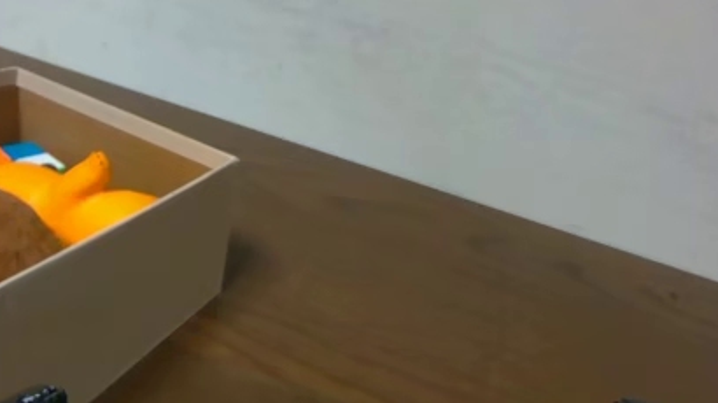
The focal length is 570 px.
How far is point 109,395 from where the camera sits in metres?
0.289

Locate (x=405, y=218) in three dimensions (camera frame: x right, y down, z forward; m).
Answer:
(0.044, 0.017, 0.552)

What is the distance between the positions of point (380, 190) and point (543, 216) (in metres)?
0.177

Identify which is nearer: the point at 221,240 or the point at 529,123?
the point at 221,240

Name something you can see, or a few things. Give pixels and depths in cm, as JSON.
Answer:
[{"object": "pale wall", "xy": [513, 58], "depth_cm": 56.1}, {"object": "box", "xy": [93, 319], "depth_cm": 25.8}]

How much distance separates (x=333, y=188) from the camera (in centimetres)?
57.0

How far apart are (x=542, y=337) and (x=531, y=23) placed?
29.2cm

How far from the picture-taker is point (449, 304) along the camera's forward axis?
0.442 metres

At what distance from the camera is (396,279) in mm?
454

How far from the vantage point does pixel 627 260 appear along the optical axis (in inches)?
23.09

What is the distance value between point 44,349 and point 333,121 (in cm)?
43.7

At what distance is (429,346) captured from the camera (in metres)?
0.390

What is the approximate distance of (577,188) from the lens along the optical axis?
59.4 centimetres

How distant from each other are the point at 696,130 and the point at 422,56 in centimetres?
26.6

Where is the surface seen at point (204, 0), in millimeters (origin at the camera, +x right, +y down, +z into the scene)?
(-166, -214, 610)

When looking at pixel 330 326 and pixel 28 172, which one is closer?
pixel 28 172

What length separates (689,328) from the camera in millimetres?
494

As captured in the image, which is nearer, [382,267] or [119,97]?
[382,267]
